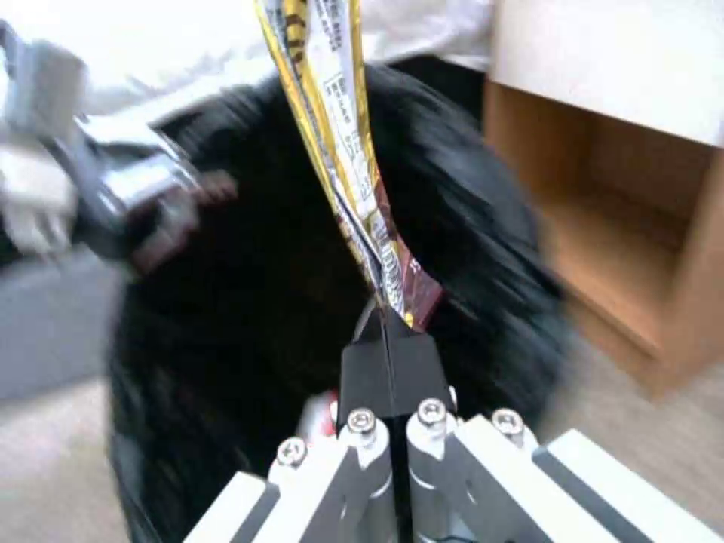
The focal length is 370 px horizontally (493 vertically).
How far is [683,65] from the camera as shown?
385 mm

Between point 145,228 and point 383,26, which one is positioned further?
point 383,26

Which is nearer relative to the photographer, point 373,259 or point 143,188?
point 373,259

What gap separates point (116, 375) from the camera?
0.769ft

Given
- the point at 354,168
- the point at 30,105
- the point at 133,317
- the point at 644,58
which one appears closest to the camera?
the point at 354,168

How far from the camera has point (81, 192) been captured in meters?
0.20

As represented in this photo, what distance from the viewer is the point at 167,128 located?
1.747 feet

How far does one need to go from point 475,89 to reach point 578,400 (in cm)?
45.5

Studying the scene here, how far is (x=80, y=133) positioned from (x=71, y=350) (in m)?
0.51

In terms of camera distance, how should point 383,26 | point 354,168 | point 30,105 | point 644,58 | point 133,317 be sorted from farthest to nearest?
point 383,26, point 644,58, point 133,317, point 30,105, point 354,168

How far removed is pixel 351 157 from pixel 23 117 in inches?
7.35

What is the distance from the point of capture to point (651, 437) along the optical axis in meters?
0.47

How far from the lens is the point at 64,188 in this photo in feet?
0.65

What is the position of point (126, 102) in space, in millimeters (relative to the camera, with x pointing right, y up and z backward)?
(-318, 165, -494)

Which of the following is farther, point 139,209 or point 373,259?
point 139,209

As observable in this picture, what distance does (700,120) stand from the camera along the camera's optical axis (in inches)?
14.97

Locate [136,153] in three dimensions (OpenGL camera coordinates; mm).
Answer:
(-139, 52, -225)

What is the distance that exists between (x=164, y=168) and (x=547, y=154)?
29.44 inches

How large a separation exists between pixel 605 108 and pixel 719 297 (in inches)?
8.71

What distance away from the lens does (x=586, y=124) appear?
780 millimetres

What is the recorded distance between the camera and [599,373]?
54.9 cm

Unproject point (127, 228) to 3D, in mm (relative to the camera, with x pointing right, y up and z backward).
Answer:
(-133, 16, -209)

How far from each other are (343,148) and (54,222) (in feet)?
0.60
